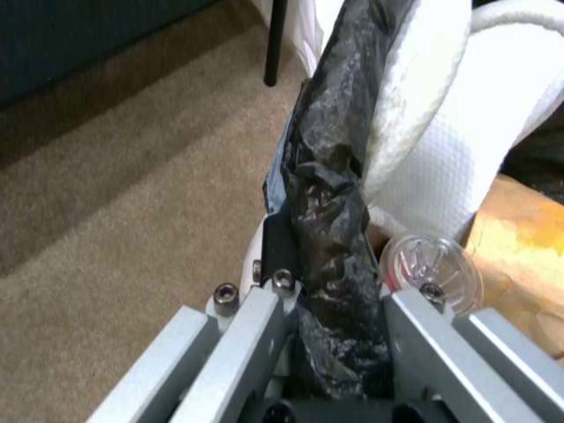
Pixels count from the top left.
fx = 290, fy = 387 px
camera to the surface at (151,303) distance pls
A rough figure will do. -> 38 cm.
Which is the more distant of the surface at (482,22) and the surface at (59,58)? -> The surface at (59,58).
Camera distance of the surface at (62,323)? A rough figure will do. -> 36 cm.
